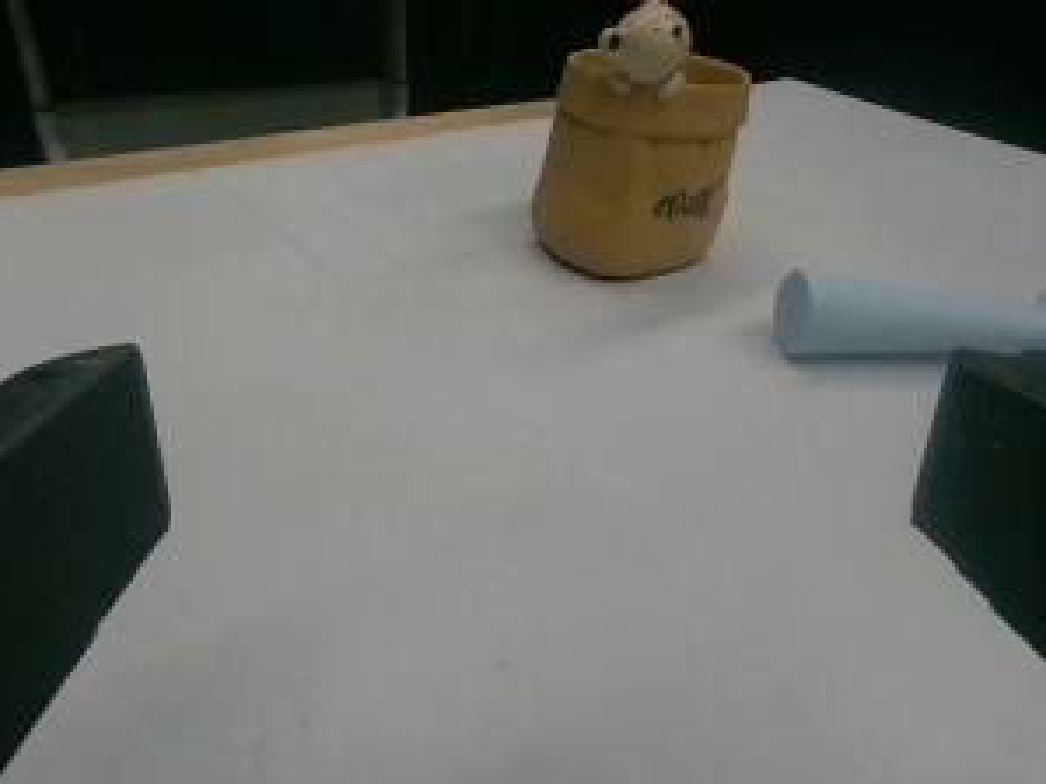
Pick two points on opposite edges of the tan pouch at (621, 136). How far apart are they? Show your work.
True size ≈ 7.4 cm
Opposite edges: (553, 120), (730, 163)
Size in the image = √((730 − 553)² + (163 − 120)²) = 182 px
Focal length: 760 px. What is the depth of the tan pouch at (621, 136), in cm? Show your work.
Depth = focal length × true size ÷ size in the image = 760 × 7.4 ÷ 182 = 30.9 cm
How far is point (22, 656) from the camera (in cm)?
6.5
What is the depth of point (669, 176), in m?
0.295
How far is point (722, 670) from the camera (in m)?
0.167
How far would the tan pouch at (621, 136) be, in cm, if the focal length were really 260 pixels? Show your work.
Depth = focal length × true size ÷ size in the image = 260 × 7.4 ÷ 182 = 10.6 cm
